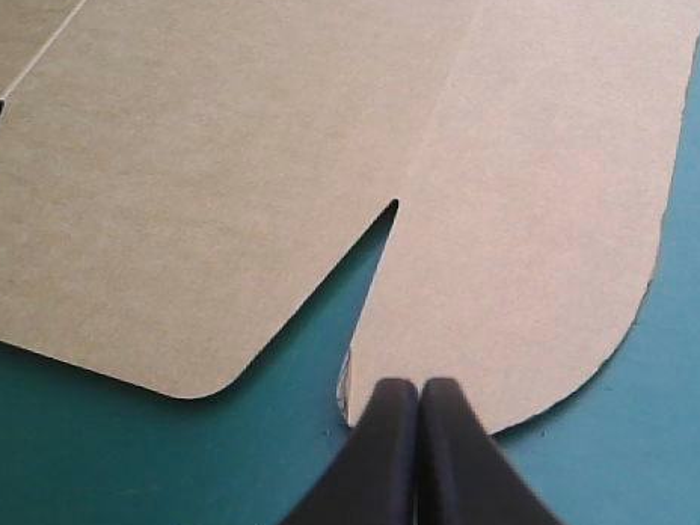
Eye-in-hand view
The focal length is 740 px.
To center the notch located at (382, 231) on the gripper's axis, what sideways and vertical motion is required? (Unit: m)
0.012 m left, then 0.027 m down
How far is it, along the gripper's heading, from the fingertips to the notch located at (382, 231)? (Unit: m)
roughly 0.167 m
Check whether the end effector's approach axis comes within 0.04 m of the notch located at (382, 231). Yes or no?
yes
